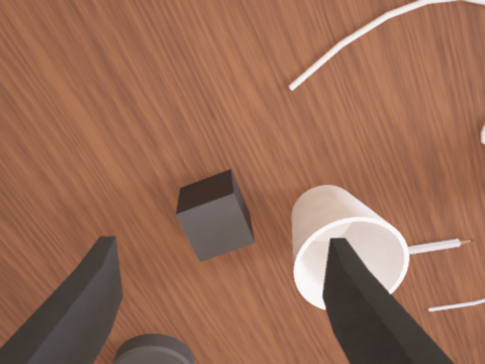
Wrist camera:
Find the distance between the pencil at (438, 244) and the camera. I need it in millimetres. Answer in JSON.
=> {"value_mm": 394}
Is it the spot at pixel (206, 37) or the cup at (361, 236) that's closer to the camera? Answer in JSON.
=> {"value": "spot at pixel (206, 37)"}
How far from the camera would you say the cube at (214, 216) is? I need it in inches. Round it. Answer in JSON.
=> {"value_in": 12}
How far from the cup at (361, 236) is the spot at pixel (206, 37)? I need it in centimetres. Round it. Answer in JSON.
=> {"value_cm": 22}
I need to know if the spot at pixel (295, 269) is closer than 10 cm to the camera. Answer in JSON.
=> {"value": false}
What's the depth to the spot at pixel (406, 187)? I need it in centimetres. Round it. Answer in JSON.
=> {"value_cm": 37}
